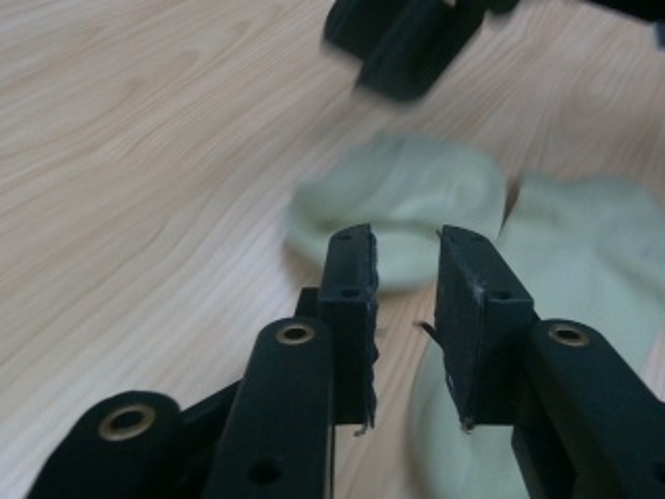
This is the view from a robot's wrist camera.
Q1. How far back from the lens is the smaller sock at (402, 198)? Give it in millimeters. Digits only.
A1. 213

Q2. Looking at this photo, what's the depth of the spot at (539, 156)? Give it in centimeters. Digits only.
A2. 24.6

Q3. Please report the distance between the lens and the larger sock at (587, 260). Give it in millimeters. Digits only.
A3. 197

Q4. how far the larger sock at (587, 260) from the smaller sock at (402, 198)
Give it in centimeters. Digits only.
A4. 8.9

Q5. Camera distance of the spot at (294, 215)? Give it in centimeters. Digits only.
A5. 20.9

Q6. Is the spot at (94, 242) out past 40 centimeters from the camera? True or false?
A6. false

